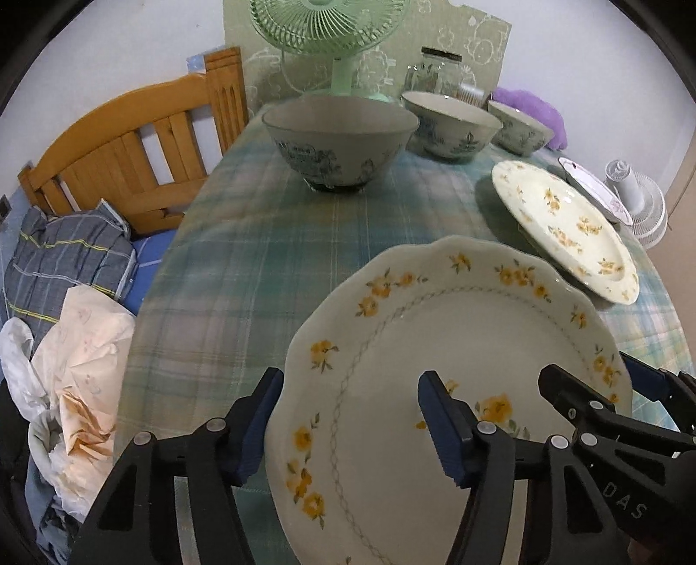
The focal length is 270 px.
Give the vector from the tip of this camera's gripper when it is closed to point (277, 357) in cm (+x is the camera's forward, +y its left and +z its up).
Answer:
(0.6, 3.9, 0.5)

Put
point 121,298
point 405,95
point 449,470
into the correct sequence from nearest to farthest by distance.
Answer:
point 449,470 → point 405,95 → point 121,298

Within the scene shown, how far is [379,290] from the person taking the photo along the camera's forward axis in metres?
0.13

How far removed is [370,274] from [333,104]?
7.71 inches

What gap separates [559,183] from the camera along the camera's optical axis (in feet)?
0.77

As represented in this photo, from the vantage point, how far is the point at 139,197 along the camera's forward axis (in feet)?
1.78

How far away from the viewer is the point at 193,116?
0.42m

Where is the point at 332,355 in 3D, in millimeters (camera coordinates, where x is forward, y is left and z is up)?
(112, 8, -22)

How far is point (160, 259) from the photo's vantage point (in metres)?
0.54

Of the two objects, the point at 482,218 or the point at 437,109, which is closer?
the point at 482,218

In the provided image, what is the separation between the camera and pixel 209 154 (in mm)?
504

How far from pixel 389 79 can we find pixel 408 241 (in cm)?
47.5

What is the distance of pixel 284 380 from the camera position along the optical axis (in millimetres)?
94

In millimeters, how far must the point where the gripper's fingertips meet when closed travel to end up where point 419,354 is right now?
36

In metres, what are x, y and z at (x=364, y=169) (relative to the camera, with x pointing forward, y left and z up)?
(0.174, -0.010, 0.095)

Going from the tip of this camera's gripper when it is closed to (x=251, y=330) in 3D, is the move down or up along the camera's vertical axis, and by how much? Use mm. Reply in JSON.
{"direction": "up", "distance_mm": 19}

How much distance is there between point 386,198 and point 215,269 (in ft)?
0.49

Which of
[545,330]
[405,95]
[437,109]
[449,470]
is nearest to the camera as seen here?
[449,470]

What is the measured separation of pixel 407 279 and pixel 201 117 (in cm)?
61.4

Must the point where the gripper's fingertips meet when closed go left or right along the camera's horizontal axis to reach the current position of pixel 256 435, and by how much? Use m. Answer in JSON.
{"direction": "left", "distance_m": 0.031}

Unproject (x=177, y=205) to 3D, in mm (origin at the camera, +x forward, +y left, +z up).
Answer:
(606, 491, 275)

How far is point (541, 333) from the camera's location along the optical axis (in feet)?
0.44

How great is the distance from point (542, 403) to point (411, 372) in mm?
85

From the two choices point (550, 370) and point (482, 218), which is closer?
point (550, 370)

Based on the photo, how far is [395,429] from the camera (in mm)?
111

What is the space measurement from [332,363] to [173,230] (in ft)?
2.63

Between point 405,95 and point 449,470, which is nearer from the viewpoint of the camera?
point 449,470
